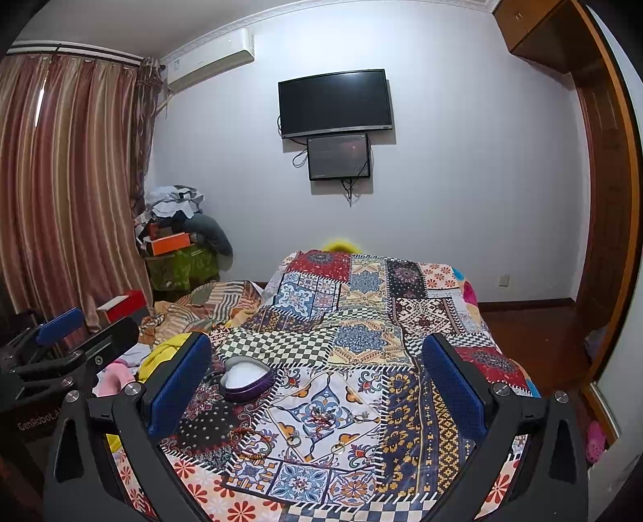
**Question:** Can you tell if point [220, 240] is closer to the camera than point [437, 168]? Return a boolean.
**Answer:** False

**Question:** Estimate the distance from the camera to point [262, 145]. No need to be exact.
**Answer:** 1.6 m

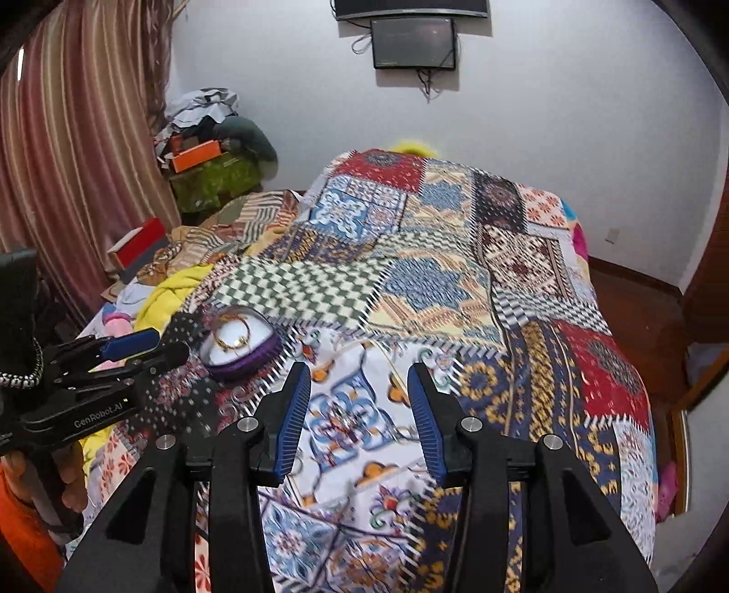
**Question:** Can you tell if point [542, 201] is closer to the camera than point [444, 144]? Return a boolean.
**Answer:** True

**Question:** Estimate the distance from the camera to point [339, 529]. No need to be exact.
**Answer:** 0.2 m

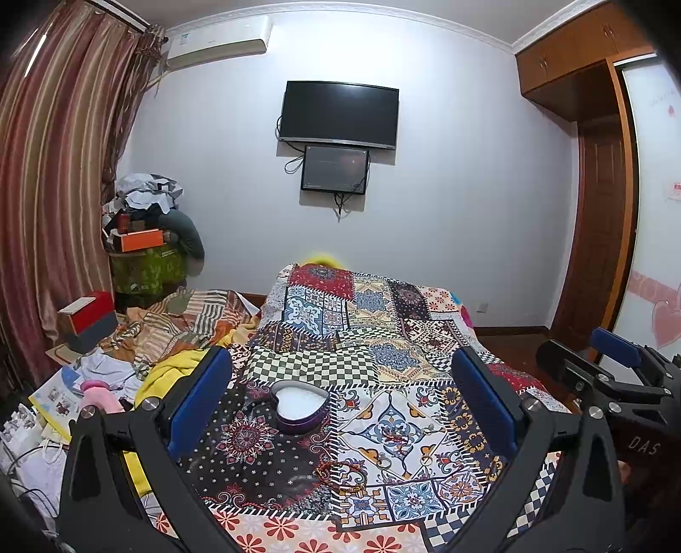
**Question:** Can you tell if point [476, 132] is closer to the camera than point [380, 336]? Return a boolean.
**Answer:** False

**Question:** Estimate the distance from the camera to point [366, 52]. No need to be exact.
**Answer:** 1.3 m

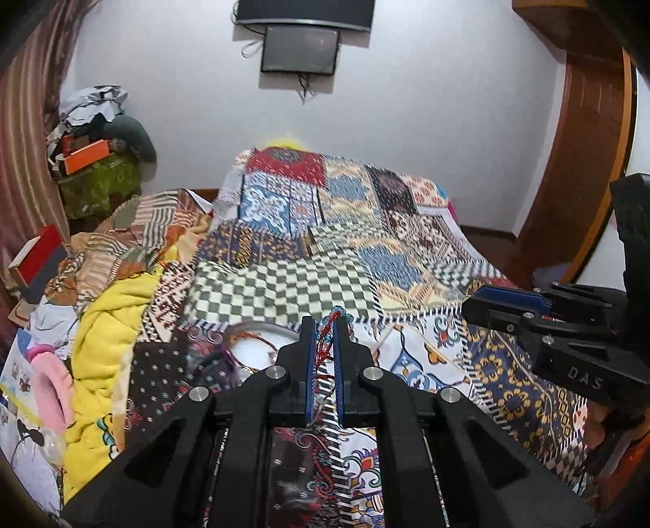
**Question:** Can you tell if point [349, 50] is closer to the camera than point [354, 226]? Return a boolean.
**Answer:** False

**Question:** Estimate the distance from the camera to point [359, 197]. No need to be exact.
**Answer:** 0.7 m

